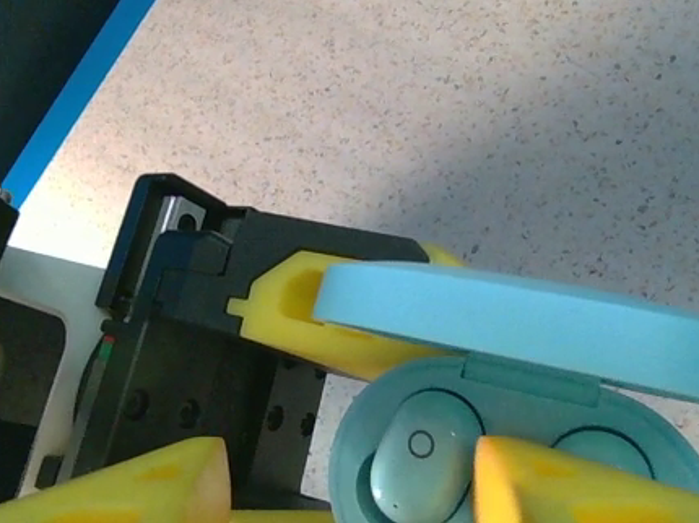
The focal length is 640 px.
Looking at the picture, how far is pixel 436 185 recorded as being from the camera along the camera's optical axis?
37.1 cm

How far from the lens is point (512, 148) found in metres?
0.35

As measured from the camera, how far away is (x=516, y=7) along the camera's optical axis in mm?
381

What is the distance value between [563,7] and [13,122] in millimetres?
499

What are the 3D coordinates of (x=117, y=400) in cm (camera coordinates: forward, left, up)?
(12.8, 4.6, -2.8)

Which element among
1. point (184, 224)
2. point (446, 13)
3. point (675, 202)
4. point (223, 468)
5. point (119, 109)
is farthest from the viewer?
point (119, 109)

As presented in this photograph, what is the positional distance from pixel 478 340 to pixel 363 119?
0.35m

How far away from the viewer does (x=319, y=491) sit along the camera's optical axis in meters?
0.35

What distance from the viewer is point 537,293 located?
2.73 inches

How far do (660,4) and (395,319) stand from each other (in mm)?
341

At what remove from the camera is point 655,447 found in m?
0.09

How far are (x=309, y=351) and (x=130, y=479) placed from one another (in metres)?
0.05

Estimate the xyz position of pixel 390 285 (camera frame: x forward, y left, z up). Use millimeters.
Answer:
(78, -5, -3)

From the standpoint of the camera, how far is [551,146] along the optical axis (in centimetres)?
34.4

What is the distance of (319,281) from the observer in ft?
0.41

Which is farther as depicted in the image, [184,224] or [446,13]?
[446,13]

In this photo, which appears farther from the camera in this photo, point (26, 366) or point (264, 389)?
point (264, 389)

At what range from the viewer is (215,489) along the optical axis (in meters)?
0.09

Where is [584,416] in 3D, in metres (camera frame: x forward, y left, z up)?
(0.095, -0.035, -0.023)

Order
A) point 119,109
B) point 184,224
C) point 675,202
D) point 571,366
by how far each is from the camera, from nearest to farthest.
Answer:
point 571,366 → point 184,224 → point 675,202 → point 119,109

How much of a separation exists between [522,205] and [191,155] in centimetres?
25.7

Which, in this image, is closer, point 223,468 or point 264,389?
point 223,468

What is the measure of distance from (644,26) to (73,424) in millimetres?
339
